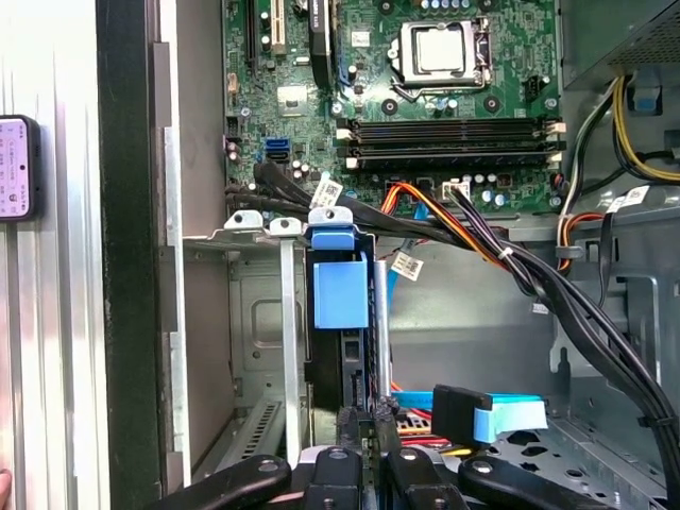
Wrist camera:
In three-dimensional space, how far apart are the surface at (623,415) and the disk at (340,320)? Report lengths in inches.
roughly 8.2in
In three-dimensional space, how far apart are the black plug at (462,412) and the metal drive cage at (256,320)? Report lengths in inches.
roughly 8.8in
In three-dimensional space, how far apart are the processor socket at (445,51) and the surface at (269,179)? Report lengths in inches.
roughly 6.5in
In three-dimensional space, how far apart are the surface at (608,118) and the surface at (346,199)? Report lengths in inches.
roughly 8.6in
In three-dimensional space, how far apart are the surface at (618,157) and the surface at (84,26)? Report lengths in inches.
roughly 16.0in
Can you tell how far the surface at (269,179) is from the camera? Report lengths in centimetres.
25.6cm.
